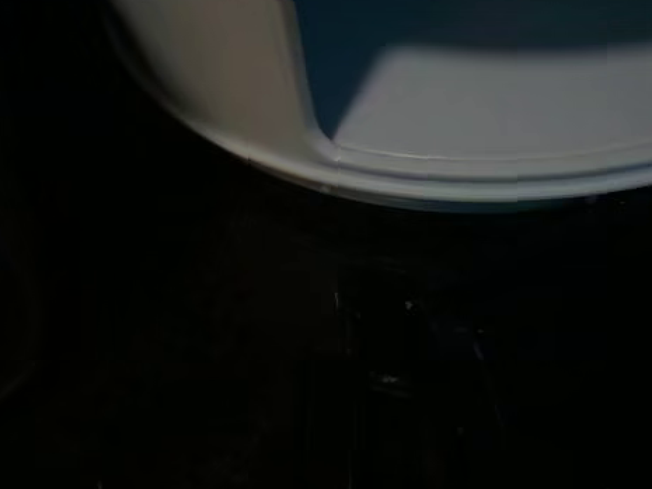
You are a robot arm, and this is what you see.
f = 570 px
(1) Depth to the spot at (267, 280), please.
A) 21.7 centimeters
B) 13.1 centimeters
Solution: B
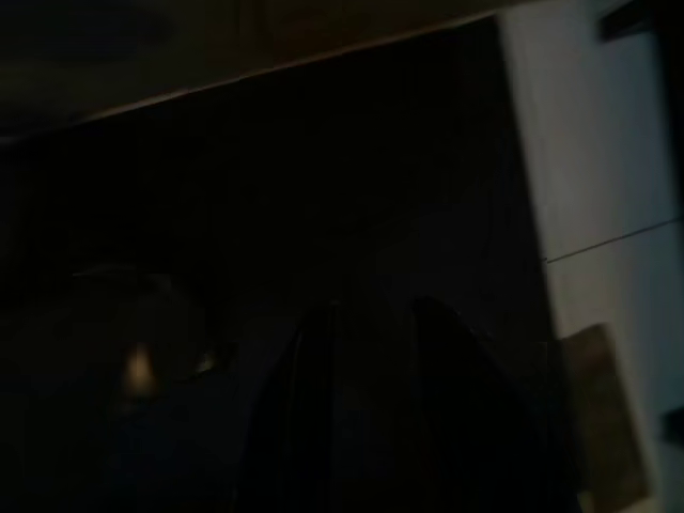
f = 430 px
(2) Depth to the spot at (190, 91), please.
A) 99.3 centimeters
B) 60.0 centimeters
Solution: B
